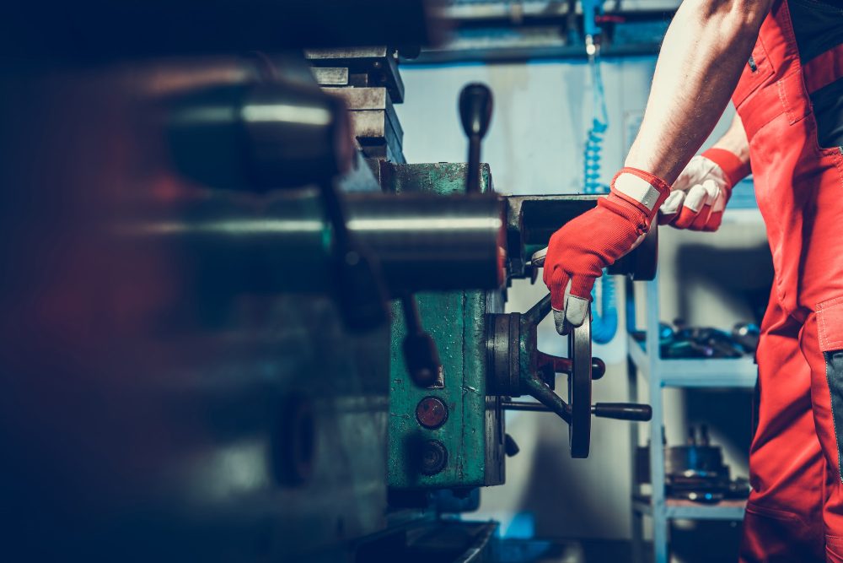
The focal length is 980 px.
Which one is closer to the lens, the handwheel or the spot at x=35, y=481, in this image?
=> spot at x=35, y=481
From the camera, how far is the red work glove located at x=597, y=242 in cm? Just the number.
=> 124.3
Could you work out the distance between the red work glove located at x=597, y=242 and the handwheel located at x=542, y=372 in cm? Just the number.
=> 19.1
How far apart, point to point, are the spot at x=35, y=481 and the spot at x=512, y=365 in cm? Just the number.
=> 72.6
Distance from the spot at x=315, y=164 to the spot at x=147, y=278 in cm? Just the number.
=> 13.9
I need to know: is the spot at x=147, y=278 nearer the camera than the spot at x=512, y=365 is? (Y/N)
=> Y.
